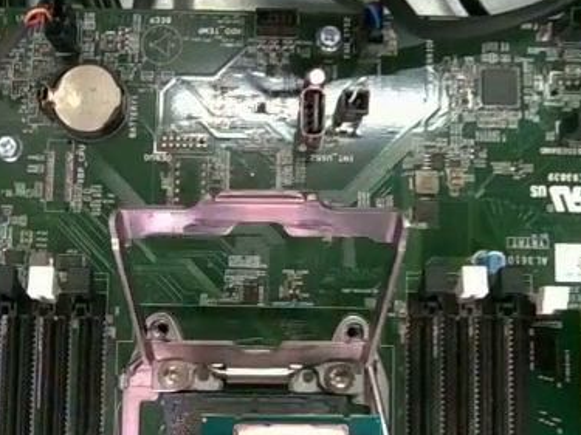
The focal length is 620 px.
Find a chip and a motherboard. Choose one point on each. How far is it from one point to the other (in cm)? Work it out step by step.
Chip: at (499, 81), depth ≈ 18.5 cm
Motherboard: at (564, 335), depth ≈ 15.4 cm
Gap across the image ≈ 7.3 cm
Depth gap = 18.5 − 15.4 = 3.1 cm
Distance = √(gap across the image² + depth gap²) = √(7.3² + 3.1²) = 7.9 cm
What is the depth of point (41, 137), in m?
0.182
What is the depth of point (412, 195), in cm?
18.2
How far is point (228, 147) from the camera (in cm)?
18.2
